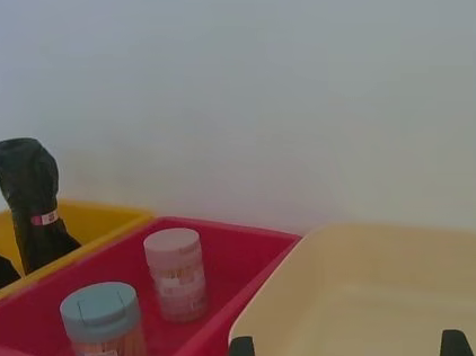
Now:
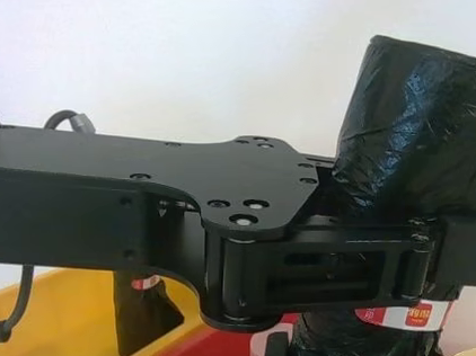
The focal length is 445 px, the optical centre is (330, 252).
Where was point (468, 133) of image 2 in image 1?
moved
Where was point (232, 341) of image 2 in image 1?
[133, 256]
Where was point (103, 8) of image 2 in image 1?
out of view
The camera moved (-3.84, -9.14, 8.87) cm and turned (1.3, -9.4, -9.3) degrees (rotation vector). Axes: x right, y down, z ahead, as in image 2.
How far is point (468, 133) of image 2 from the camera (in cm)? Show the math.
Match in image 1: it moved, so can't triangulate
Depth by eye ≈ 11.2 cm
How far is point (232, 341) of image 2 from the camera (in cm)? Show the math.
Match in image 1: (133, 256)
Lens distortion: small
Without the rotation = (133, 256) rotated by (-1.3, 9.4, 9.3) degrees = (216, 241)
Shift in y = 241 - 341 = -100 px
Pixels from centre = 241 - 252 = -11 px
Depth = (focal length × move down - pixels from centre × move ahead) / shift = (445 × (-9.14) - (-11) × 8.87) / (-100) = (-4067.3 - (-97.57)) / (-100) = -3969.73 / (-100) = 39.7 cm
